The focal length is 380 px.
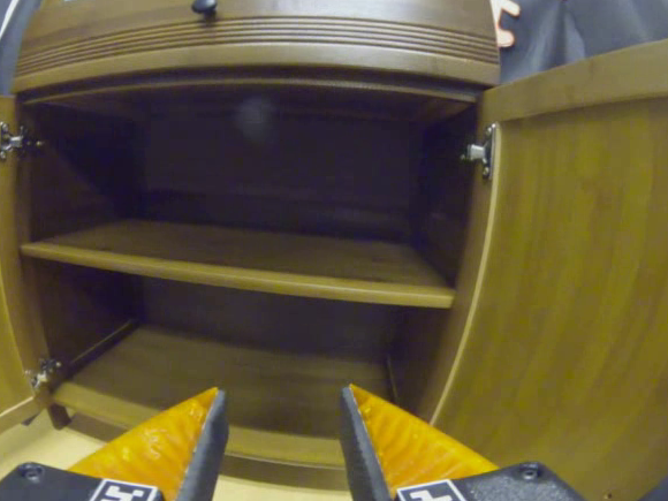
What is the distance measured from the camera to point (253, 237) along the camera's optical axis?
0.513 m

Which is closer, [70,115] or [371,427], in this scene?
[371,427]

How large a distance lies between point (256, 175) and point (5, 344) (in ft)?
1.639

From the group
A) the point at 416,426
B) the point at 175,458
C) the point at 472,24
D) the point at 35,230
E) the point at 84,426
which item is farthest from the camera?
the point at 84,426

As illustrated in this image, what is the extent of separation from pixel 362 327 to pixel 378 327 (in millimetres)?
32

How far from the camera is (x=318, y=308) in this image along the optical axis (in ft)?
2.292

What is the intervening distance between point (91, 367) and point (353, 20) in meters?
0.696

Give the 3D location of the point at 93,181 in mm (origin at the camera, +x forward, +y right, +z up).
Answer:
(473, -368, 124)

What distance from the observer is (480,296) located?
0.319 metres

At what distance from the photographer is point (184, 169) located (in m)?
0.599

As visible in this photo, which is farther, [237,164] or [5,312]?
[237,164]

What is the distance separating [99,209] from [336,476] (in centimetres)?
63.7

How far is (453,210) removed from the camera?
39.9cm

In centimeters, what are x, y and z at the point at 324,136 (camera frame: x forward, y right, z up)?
(58.9, -1.2, 21.5)

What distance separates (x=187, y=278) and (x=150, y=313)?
18.27 inches

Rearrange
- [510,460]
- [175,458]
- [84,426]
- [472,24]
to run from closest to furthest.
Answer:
[175,458] → [510,460] → [472,24] → [84,426]

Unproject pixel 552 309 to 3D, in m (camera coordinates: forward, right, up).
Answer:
(0.216, 0.150, -0.044)

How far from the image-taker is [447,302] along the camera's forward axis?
0.347m

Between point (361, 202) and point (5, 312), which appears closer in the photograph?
point (5, 312)

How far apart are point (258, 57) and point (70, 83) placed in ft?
0.695

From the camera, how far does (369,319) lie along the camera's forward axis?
70.3 cm

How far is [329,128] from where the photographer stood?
0.585m

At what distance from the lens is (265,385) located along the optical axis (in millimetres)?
597
